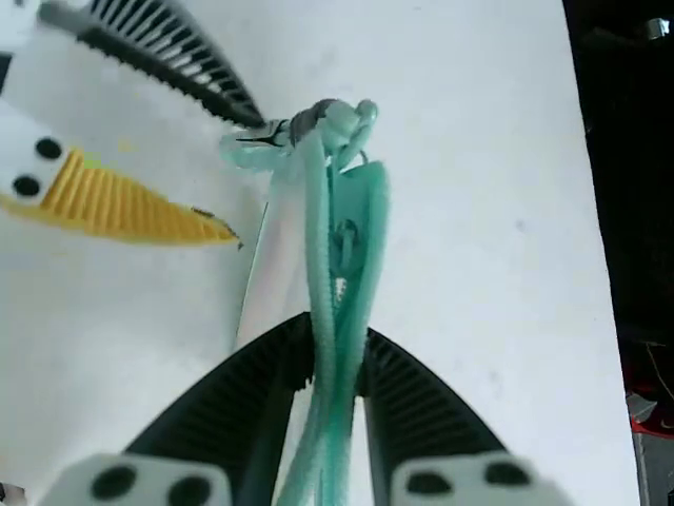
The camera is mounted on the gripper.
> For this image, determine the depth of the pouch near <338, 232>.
The camera sees the pouch near <338, 232> at a depth of 5.2 in.
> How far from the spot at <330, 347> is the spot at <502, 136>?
The distance separating the spot at <502, 136> and the spot at <330, 347> is roughly 14.2 in.
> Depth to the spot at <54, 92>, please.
The camera is separated from the spot at <54, 92> by 10.8 in.
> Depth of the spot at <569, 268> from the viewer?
The camera sees the spot at <569, 268> at a depth of 18.5 in.
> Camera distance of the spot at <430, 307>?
The spot at <430, 307> is at a depth of 15.5 in.
